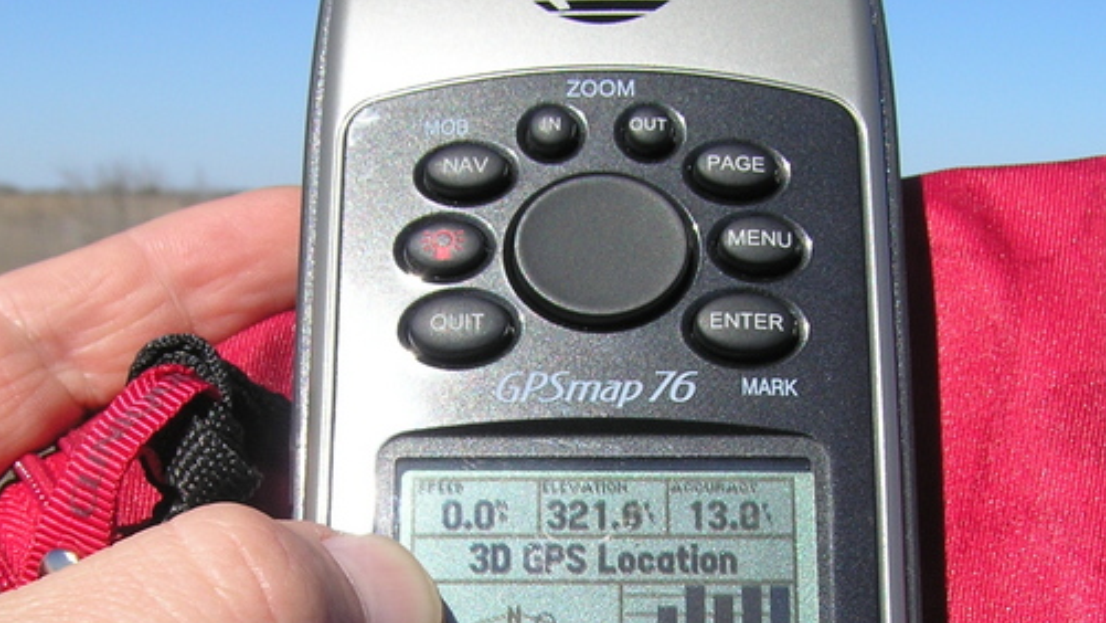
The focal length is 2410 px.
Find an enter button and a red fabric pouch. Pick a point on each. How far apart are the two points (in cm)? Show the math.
Enter button: at (745, 328), depth ~ 26.3 cm
Red fabric pouch: at (983, 590), depth ~ 27.3 cm
Gap across the image ~ 4.0 cm
Depth gap = 27.3 - 26.3 = 1.0 cm
Total distance = sqrt(gap across the image**2 + depth gap**2) = sqrt(4.0**2 + 1.0**2) = 4.1 cm
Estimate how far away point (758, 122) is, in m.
0.269
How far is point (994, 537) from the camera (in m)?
0.274
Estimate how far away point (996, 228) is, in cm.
28.3
